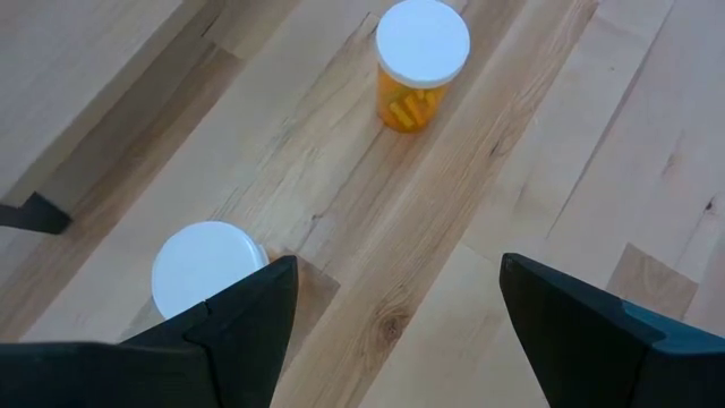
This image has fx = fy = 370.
left or right from the fingertips to the white cap at 421,37: right
hand-cam up/down offset from the gripper axis to the white cap at 421,37 (m): 0.072 up
